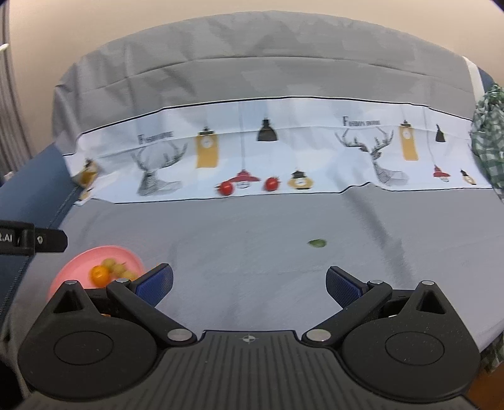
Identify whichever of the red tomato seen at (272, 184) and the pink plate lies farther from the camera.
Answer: the red tomato
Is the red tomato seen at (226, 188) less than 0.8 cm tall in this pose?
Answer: no
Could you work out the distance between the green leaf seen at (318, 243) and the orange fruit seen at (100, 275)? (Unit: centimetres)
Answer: 37.8 cm
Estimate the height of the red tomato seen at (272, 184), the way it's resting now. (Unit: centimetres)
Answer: 2.0 cm
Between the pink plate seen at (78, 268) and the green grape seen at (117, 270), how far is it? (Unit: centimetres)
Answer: 10.1 cm
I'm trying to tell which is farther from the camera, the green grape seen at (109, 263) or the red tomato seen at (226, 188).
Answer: the red tomato
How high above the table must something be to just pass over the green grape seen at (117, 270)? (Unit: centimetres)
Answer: 2.4 cm
